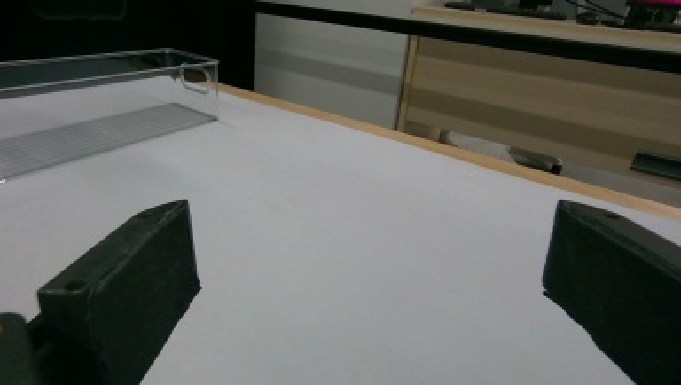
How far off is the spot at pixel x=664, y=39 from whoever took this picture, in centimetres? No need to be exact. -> Looks like 106 cm.
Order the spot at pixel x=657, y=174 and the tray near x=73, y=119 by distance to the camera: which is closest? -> It's the tray near x=73, y=119.
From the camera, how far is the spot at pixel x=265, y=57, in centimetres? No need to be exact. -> Maybe 181 cm.
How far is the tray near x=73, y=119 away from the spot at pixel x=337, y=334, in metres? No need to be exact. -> About 0.31 m.
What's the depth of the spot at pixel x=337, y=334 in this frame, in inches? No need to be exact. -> 8 in or so.
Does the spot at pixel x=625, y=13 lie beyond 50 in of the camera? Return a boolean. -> True
